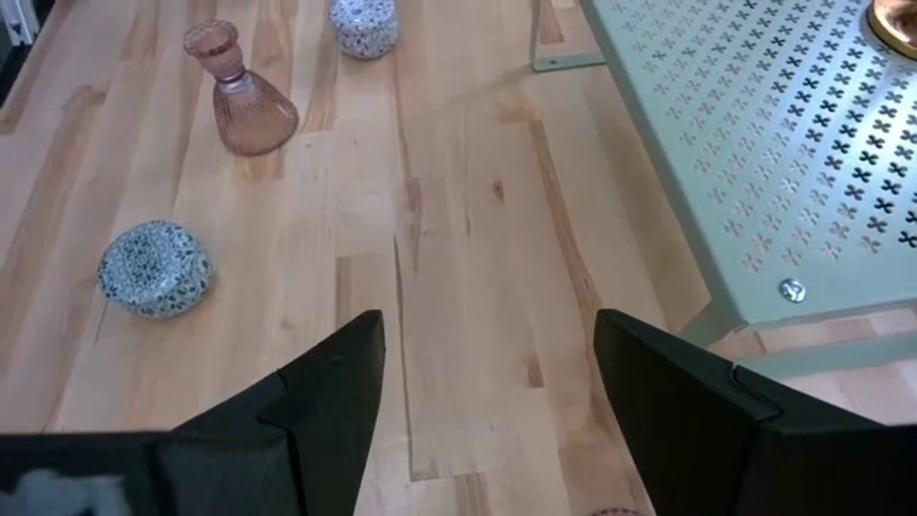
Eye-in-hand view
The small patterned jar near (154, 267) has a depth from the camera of 297 mm.
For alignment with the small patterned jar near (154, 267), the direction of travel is left.
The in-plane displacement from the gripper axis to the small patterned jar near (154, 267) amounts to 206 mm to the left and 55 mm down.
